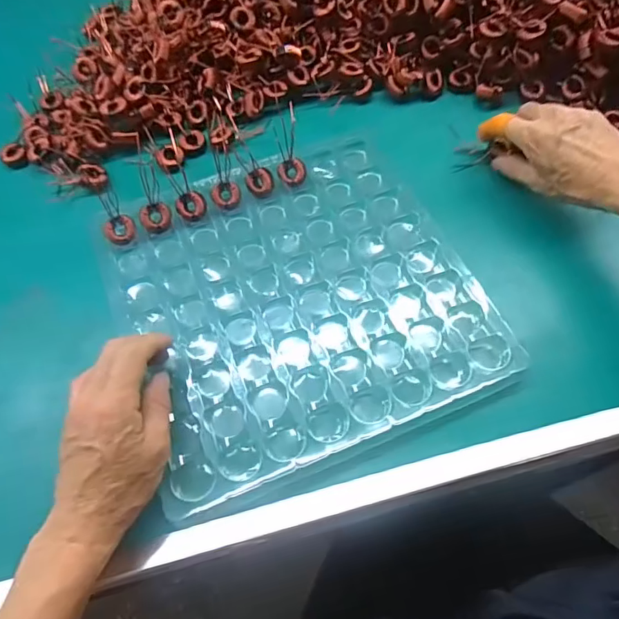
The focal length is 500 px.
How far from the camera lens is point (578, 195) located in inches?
16.31

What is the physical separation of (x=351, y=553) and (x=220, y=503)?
28.0 centimetres

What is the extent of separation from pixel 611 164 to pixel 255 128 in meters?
0.34

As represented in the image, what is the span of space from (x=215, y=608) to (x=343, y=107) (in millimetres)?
898

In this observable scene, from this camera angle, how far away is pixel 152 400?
354 millimetres

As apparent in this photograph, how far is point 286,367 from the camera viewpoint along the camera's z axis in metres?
0.39

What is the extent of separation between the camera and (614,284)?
1.530 feet

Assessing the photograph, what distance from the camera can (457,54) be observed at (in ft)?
1.75

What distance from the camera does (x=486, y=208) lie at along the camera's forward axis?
0.50m

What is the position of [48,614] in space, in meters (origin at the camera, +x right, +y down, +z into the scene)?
(-0.146, 0.170, 0.279)

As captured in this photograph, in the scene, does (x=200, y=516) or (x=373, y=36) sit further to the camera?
(x=373, y=36)

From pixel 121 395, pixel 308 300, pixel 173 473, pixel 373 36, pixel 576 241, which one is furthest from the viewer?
pixel 373 36

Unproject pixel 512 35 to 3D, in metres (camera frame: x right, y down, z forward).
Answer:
(0.205, -0.276, 0.504)

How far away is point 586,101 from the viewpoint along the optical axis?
0.52 m

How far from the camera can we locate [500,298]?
1.703 ft

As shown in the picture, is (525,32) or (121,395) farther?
(525,32)

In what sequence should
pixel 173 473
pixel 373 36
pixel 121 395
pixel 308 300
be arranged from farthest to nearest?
pixel 373 36, pixel 308 300, pixel 173 473, pixel 121 395

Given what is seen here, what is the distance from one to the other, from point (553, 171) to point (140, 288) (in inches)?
14.54

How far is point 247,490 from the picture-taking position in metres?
0.34

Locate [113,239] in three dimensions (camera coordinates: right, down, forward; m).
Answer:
(-0.177, -0.063, 0.451)

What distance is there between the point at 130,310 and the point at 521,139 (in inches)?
14.33

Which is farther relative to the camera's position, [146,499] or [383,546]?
[383,546]

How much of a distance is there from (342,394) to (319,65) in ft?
1.18
